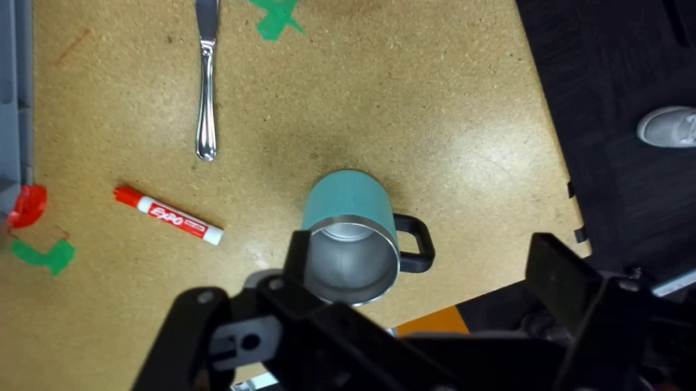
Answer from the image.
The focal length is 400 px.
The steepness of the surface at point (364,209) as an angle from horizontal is 89°.
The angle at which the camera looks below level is 63°.
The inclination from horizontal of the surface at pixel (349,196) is 87°.
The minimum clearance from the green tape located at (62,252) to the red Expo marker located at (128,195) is 0.119 m.
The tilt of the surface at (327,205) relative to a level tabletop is 87°.
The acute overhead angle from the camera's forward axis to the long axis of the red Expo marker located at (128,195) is 65°.
